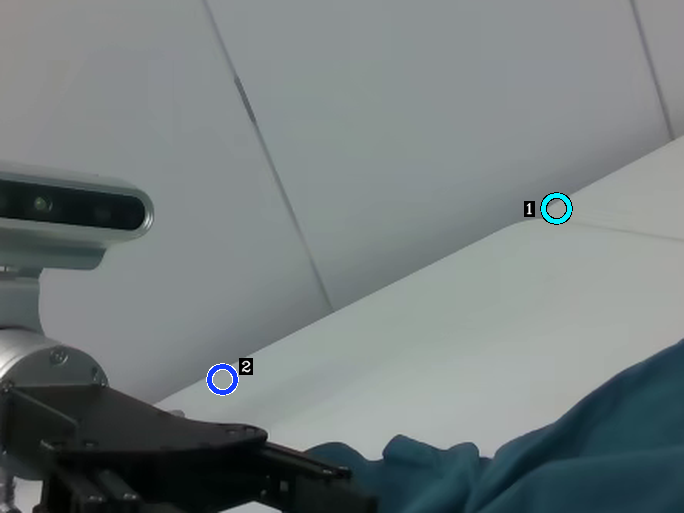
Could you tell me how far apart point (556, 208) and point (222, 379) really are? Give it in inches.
13.6
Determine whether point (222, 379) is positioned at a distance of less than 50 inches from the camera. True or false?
true
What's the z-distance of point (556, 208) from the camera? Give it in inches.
34.6
